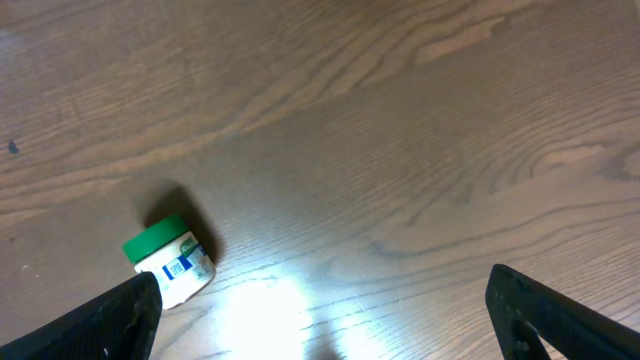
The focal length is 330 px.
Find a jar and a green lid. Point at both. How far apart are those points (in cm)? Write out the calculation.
Jar: pixel (165, 253), depth ≈ 32.2 cm
Green lid: pixel (167, 229), depth ≈ 33.9 cm
Offset across the image ≈ 2.2 cm
Depth offset = 33.9 - 32.2 = 1.7 cm
Distance = sqrt(offset across the image^2 + depth offset^2) = sqrt(2.2^2 + 1.7^2) = 2.8 cm
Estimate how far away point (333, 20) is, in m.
0.38
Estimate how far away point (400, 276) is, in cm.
40.4
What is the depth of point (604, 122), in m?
0.40
